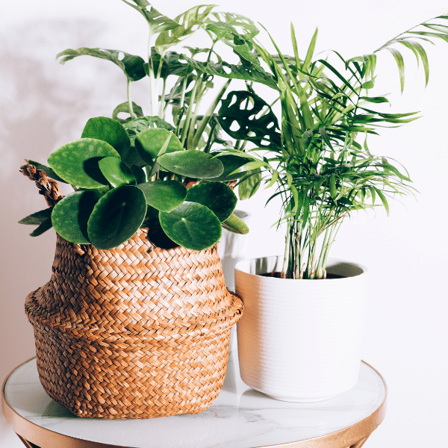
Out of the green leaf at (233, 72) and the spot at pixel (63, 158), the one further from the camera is the green leaf at (233, 72).
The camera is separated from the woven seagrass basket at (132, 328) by 25.6 inches.
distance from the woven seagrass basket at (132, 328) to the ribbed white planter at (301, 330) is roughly 7.1 inches
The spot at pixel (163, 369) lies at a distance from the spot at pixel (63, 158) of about 8.8 inches.
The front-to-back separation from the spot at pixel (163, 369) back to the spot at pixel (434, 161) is 12.9 inches.
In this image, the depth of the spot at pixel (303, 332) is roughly 28.2 inches.
